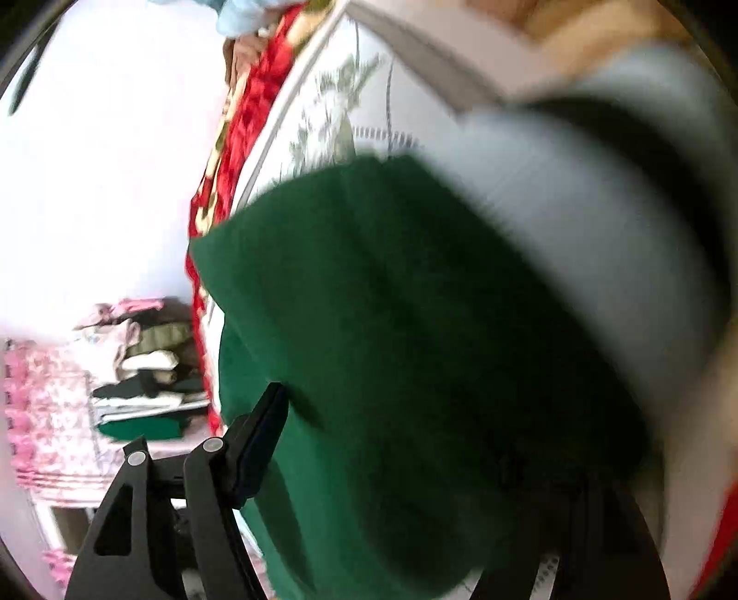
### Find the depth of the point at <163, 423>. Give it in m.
The camera's distance to the point at <163, 423> comes out to 1.62 m.

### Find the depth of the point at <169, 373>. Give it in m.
The camera's distance to the point at <169, 373> comes out to 1.68 m.

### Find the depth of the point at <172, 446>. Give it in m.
The camera's distance to the point at <172, 446> comes out to 1.63 m.

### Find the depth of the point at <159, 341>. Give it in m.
The camera's distance to the point at <159, 341> comes out to 1.65 m.

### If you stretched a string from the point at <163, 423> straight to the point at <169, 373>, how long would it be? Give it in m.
The direct distance between the point at <163, 423> and the point at <169, 373> works out to 0.42 m.

